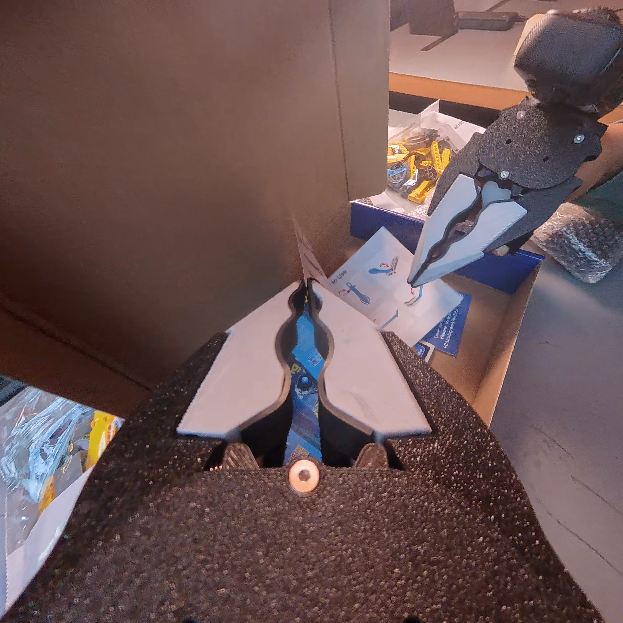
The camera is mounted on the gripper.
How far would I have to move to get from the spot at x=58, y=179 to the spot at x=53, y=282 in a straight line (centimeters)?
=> Close to 5.2 centimeters.
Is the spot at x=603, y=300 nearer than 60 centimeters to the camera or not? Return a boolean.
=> true
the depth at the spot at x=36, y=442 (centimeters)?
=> 24.8 centimeters, roughly.
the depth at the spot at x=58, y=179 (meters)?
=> The camera is 0.128 meters from the spot at x=58, y=179.
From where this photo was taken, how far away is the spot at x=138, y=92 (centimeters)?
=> The camera is 14.0 centimeters from the spot at x=138, y=92.
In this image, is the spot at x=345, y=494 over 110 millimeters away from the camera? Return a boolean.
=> false
